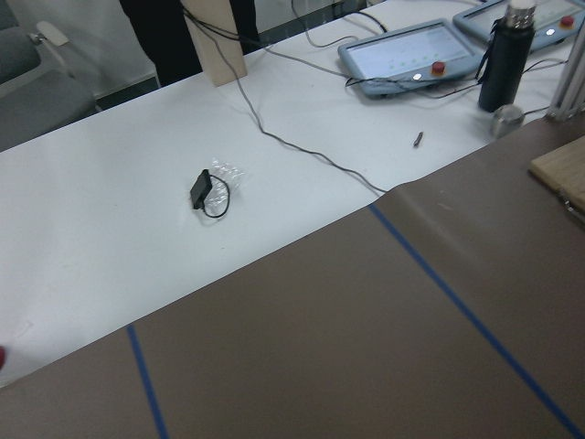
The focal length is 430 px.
- the camera and the spot at pixel x=285, y=376 less than 1000 mm apart? Return a boolean.
= true
- Does the spot at pixel x=314, y=78 fall at a range of less than 570 mm from the camera? Return a boolean.
= false
- Relative to the camera, is the spot at pixel x=344, y=412 farther off than the spot at pixel x=228, y=139? Return a boolean.
= false
